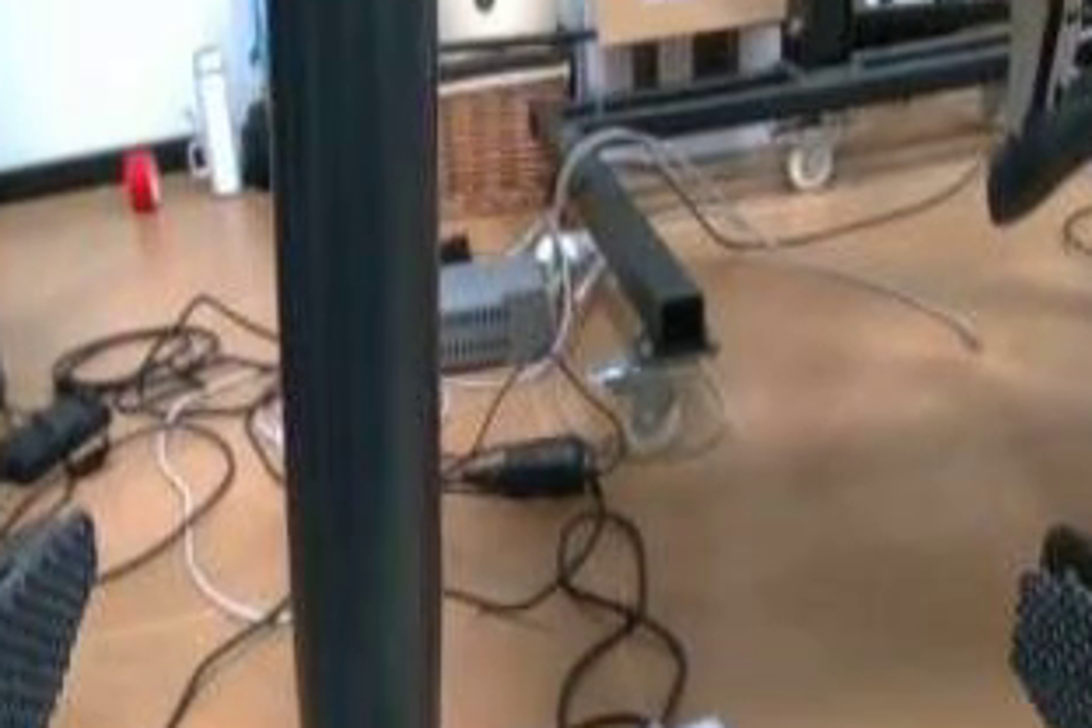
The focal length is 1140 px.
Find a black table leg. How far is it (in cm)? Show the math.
Position in the image: (344, 537)
Opposite edges: (292, 494), (436, 491)
Size in the image = √((436 - 292)² + (494 - 491)²) = 144 px
Actual size ≈ 4.1 cm
Depth = focal length · actual size / size in the image = 1140 · 4.1 / 144 = 32.5 cm
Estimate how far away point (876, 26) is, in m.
2.099
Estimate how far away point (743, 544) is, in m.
1.133
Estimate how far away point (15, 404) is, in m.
1.631
